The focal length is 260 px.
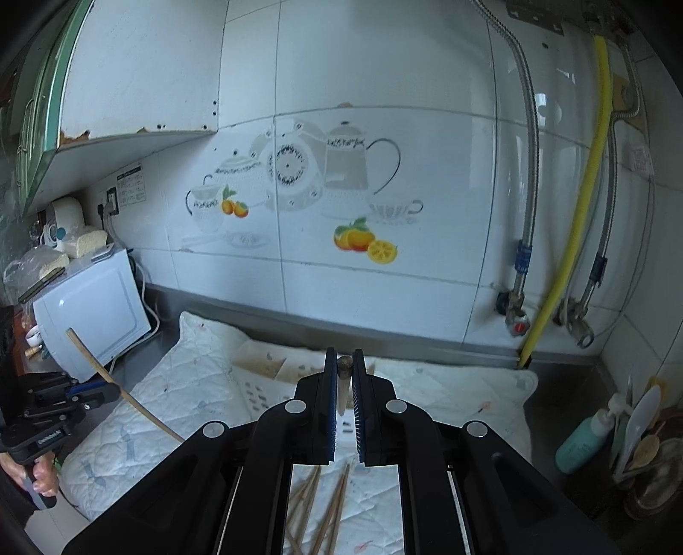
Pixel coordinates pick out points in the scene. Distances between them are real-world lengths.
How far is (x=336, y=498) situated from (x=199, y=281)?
52.2 cm

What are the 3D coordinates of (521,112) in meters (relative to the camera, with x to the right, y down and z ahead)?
(0.247, -0.244, 0.232)

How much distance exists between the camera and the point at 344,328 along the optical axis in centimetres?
46.5

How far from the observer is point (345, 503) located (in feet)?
0.886

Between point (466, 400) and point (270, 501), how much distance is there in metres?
0.464

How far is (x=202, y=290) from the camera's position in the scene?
0.559 m

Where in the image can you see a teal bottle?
(585, 440)

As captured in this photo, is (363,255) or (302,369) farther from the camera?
(363,255)

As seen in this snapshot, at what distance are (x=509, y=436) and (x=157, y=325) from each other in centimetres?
88.5

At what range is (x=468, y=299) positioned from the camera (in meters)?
0.379

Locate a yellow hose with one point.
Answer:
(580,214)

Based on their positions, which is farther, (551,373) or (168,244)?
(168,244)

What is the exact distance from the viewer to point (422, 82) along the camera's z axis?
10.29 inches

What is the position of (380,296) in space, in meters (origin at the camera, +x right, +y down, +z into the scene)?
(0.064, 0.010, 0.426)

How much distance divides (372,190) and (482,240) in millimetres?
175

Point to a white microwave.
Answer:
(94, 308)

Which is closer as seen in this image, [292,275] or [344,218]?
[344,218]

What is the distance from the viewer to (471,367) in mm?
389

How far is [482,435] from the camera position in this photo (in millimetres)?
62

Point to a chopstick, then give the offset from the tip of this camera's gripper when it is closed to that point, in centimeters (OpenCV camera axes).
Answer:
(345, 363), offset (0.1, -0.2, -0.9)

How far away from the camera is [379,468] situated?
32.2 cm
